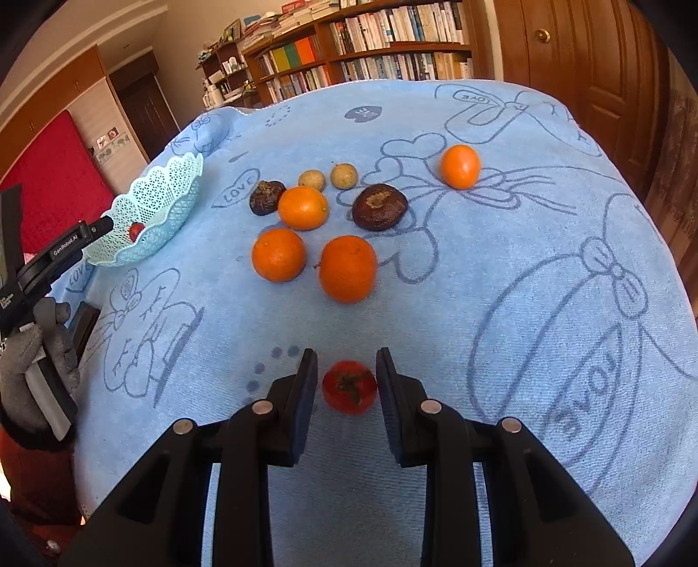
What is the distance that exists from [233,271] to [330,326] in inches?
4.25

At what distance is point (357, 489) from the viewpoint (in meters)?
0.098

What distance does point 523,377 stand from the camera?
0.109 meters

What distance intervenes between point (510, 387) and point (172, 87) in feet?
17.966

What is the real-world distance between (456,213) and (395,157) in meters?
0.108

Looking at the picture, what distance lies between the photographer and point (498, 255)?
0.156m

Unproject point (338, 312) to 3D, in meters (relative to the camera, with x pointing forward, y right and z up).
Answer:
(0.162, -0.005, -0.015)

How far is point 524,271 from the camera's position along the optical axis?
0.473 ft

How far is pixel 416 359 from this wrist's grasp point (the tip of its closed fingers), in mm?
36

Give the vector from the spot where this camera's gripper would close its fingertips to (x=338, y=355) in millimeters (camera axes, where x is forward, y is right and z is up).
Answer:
(16, -5, -1)

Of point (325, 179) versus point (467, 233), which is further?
point (325, 179)

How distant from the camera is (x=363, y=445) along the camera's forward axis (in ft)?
0.365

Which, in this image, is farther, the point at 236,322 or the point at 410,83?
the point at 410,83

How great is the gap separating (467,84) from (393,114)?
19.2 cm

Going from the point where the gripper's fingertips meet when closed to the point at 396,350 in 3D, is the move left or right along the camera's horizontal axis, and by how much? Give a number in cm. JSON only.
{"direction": "right", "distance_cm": 2.6}

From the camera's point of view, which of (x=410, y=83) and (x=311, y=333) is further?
(x=410, y=83)

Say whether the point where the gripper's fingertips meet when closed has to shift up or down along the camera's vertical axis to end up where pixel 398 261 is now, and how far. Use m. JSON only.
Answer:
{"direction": "up", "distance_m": 0.053}

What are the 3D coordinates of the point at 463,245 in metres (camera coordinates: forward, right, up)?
(0.169, 0.080, 0.028)

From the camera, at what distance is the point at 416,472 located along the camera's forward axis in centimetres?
9.7

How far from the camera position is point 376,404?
0.122 metres

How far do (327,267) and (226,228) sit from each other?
0.166m

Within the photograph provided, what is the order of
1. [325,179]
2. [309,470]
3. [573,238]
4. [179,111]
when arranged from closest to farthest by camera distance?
1. [309,470]
2. [573,238]
3. [325,179]
4. [179,111]

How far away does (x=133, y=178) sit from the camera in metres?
2.476

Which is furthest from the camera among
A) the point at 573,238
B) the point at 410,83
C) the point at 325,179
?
the point at 410,83

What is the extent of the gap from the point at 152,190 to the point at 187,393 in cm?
36.8

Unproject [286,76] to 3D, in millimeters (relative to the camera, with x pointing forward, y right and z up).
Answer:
(1386, -408, 1447)

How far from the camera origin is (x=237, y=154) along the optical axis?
391 mm
